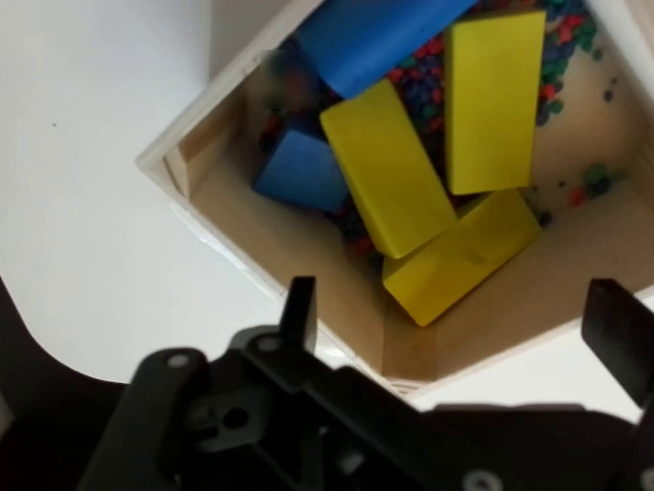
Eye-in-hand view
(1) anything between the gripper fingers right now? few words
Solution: No, not gripping anything
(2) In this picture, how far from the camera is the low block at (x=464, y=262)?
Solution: 0.222 meters.
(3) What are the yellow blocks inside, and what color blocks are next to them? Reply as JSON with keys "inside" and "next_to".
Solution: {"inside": "wooden box", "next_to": "blue blocks"}
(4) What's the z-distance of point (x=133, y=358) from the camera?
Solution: 0.316 meters.
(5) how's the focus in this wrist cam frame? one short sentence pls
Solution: The image is a bit soft, with a blurry smudge near the box's left corner.
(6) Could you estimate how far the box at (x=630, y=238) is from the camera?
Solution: 0.178 meters.
